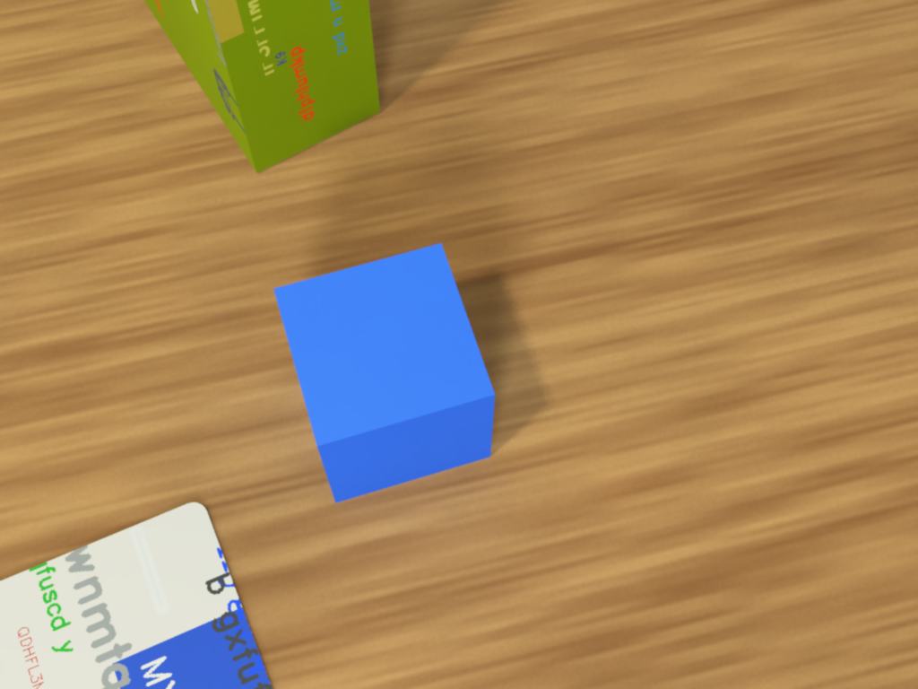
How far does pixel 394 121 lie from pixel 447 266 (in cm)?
7.2

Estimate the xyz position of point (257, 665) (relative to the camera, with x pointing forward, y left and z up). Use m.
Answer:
(0.229, 0.040, -0.064)

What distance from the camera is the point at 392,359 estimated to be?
0.220 meters

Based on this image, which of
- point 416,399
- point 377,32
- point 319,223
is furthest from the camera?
point 377,32

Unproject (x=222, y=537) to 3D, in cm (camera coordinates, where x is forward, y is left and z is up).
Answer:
(24.1, 5.0, -4.1)

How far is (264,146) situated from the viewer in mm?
272

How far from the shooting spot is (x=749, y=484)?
0.246 metres

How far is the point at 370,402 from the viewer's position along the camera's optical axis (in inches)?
8.51

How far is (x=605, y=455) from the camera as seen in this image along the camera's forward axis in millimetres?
249

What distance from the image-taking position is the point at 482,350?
26.0cm

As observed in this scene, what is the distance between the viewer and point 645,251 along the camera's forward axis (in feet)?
0.888

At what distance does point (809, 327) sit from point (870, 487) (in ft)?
0.129

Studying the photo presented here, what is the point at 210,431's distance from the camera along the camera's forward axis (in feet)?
0.824

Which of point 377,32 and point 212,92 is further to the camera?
point 377,32

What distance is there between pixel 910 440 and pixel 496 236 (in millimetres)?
104

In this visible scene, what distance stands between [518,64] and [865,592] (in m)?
0.153

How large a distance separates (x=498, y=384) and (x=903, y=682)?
0.103 metres

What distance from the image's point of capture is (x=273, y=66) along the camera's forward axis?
0.824 ft

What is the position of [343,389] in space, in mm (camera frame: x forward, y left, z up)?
(217, 22, -9)

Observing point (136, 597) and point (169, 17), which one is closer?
point (136, 597)

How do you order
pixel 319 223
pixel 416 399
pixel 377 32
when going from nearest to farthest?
1. pixel 416 399
2. pixel 319 223
3. pixel 377 32

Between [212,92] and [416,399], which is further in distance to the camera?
[212,92]

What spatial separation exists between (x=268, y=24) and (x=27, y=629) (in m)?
0.134
